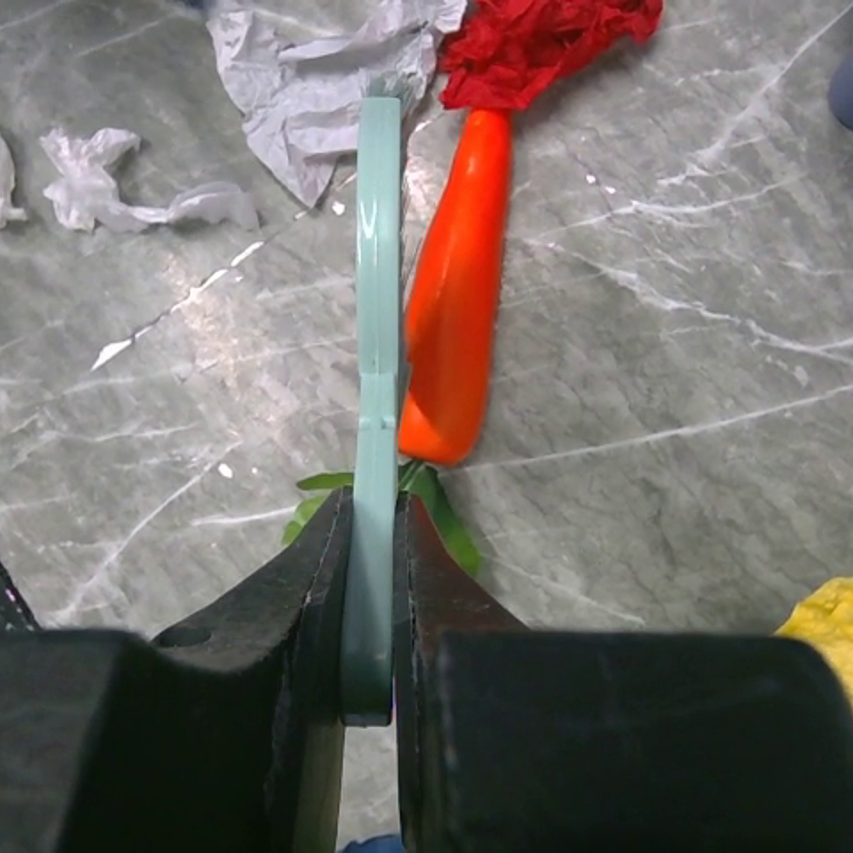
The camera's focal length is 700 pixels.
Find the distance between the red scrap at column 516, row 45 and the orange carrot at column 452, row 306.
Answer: The distance of the red scrap at column 516, row 45 from the orange carrot at column 452, row 306 is about 12.3 cm.
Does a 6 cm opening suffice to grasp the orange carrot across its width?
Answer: yep
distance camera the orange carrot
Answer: Seen from the camera, the orange carrot lies at a depth of 30.4 cm.
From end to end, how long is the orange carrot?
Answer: From one end to the other, the orange carrot is roughly 16.0 cm.
